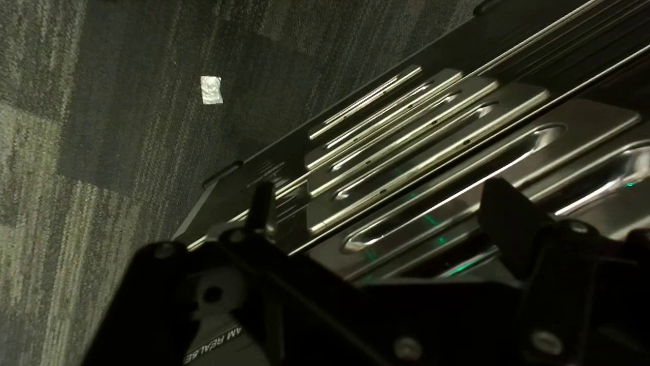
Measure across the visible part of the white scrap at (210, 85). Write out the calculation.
Physical size: about 7.0 cm
Endpoints: (210, 75), (212, 104)
Apparent size = sqrt((212 - 210)^2 + (104 - 75)^2) = 29 px
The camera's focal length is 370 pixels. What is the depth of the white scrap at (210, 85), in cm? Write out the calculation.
Distance from the camera = focal length * physical size / apparent size = 370 * 7.0 / 29 = 89.3 cm
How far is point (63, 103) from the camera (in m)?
0.95
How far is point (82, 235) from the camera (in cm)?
104.9
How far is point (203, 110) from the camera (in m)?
0.95
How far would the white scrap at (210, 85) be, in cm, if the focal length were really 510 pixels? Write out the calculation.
Distance from the camera = focal length * physical size / apparent size = 510 * 7.0 / 29 = 123.1 cm
